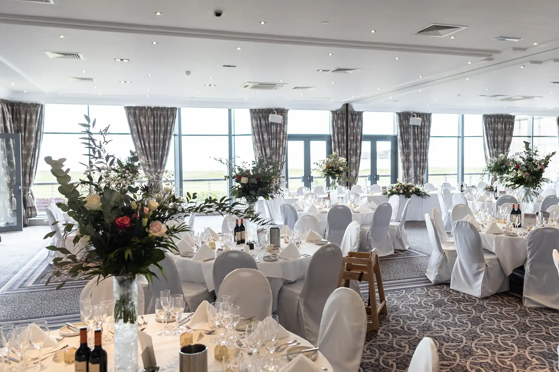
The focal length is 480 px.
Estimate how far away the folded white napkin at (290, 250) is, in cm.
499.6
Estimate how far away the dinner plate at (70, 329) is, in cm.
271.3
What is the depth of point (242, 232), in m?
5.477
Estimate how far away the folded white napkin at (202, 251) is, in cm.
500.4
